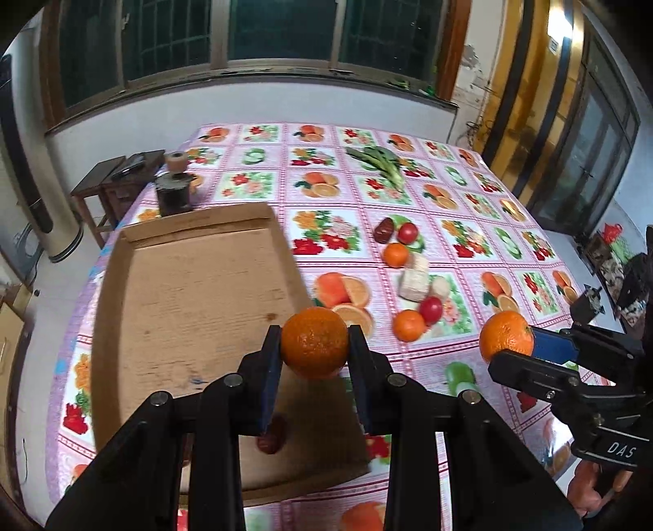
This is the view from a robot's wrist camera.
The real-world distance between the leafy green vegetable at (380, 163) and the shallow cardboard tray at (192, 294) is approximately 430mm.
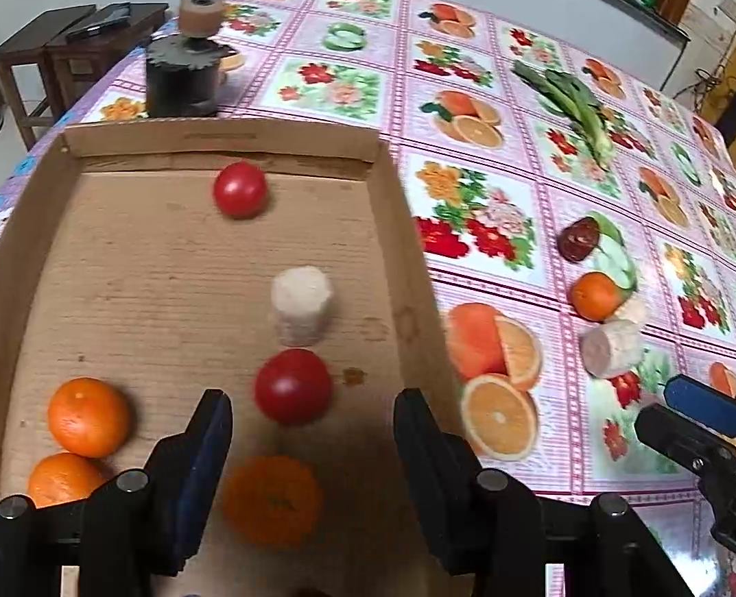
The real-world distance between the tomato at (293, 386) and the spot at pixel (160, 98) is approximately 229mm.
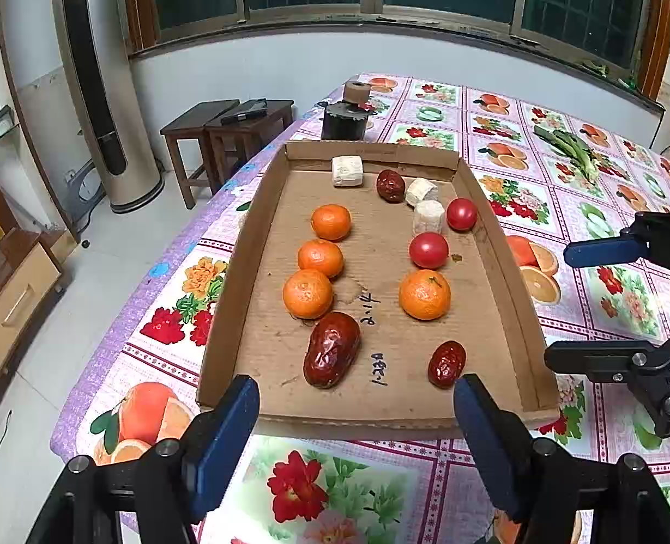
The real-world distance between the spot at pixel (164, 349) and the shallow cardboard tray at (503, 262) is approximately 270mm.
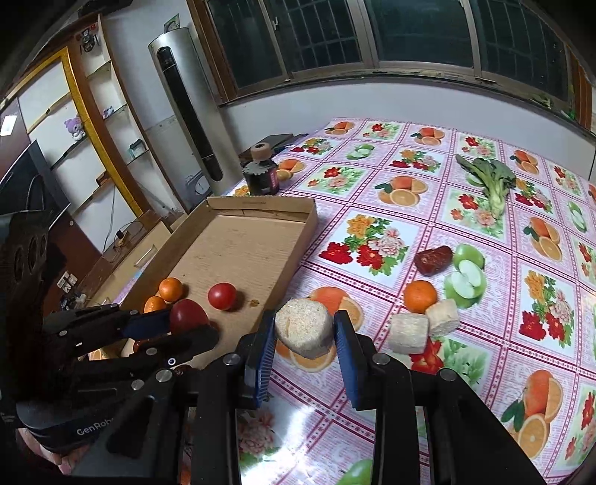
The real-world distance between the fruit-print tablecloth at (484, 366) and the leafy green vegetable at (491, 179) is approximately 287mm.
